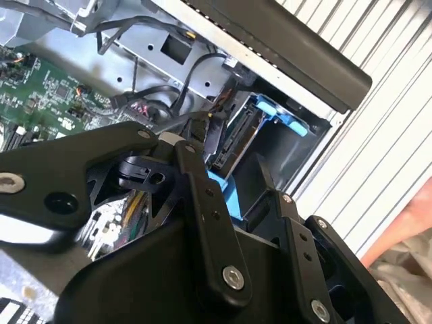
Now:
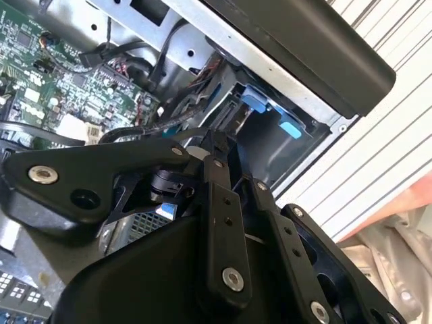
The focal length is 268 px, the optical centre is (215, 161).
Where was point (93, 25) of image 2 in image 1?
[119, 78]
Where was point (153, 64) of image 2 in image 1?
[170, 104]
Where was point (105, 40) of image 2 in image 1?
[129, 89]
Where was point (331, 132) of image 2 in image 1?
[331, 126]
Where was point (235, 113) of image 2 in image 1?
[251, 120]
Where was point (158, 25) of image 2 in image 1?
[182, 64]
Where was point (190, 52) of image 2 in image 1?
[206, 84]
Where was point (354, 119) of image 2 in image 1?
[347, 113]
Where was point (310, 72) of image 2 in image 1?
[308, 78]
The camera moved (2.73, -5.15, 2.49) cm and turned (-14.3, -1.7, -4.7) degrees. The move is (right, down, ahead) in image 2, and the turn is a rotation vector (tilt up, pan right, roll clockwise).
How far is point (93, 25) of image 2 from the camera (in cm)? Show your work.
Match in image 1: (119, 78)
Lens distortion: small
Without the rotation = (119, 78) rotated by (14.3, 1.7, 4.7) degrees = (128, -10)
Disparity in x = 128 − 93 = 35 px
Pixels from centre = 128 − 215 = -87 px
Depth = (focal length × move right − pixels from centre × move ahead) / disparity = (268 × 2.73 − (-87) × 2.49) / 35 = (731.64 − (-216.63)) / 35 = 948.27 / 35 = 27.1 cm
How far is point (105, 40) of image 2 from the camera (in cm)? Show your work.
Match in image 1: (129, 89)
Lens distortion: small
Without the rotation = (129, 89) rotated by (14.3, 1.7, 4.7) degrees = (138, 4)
Disparity in y = 4 − 40 = -36 px
Pixels from centre = 4 − 161 = -157 px
Depth = (focal length × move down − pixels from centre × move ahead) / disparity = (268 × (-5.15) − (-157) × 2.49) / (-36) = (-1380.2 − (-390.93)) / (-36) = -989.27 / (-36) = 27.5 cm
